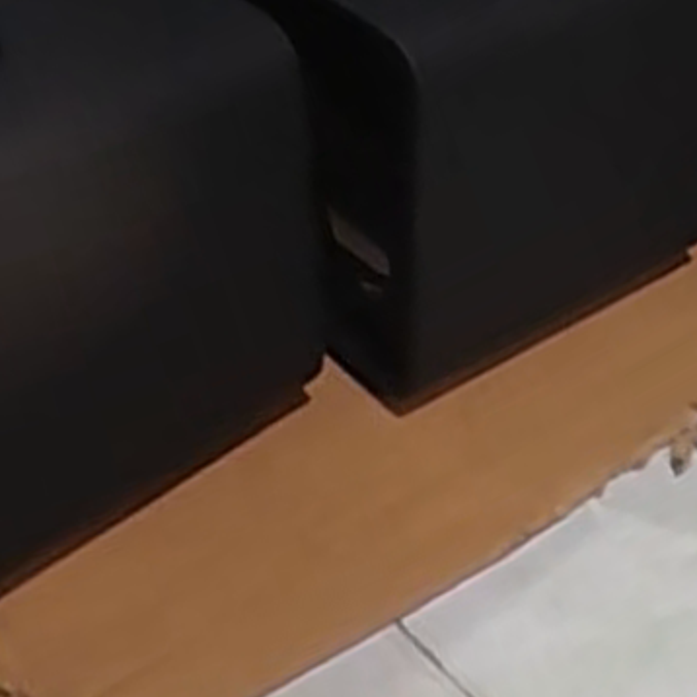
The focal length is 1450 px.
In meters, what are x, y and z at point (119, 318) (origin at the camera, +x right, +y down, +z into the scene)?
(-0.146, -0.020, 0.940)

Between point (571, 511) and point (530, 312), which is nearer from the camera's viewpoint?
point (571, 511)

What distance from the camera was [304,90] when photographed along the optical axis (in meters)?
0.79

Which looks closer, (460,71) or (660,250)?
(460,71)

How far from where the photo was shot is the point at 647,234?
3.106ft

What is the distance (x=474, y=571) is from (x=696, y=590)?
123mm

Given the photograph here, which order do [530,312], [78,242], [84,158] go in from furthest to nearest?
[530,312] → [78,242] → [84,158]

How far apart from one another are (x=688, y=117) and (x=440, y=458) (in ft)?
0.87

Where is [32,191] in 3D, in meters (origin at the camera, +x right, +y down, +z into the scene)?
(-0.169, -0.084, 0.786)

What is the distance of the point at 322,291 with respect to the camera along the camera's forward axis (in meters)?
0.99

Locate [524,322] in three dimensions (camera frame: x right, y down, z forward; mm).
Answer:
(113, -17, 933)

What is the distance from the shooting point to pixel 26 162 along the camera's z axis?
29.72 inches

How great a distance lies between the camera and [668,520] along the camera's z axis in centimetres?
84.1

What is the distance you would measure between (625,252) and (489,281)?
109 mm

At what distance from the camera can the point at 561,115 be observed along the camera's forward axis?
84.2 cm

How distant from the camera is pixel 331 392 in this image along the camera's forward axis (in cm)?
87.9

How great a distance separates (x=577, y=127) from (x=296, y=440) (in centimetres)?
25.0

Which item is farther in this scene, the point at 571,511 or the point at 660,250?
the point at 660,250

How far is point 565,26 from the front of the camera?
0.79 meters

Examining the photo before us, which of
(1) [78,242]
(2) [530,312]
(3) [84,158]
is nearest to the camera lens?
(3) [84,158]

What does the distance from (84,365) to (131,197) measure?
0.19 metres

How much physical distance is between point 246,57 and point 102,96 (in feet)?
0.27

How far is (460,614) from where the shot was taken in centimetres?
79.5
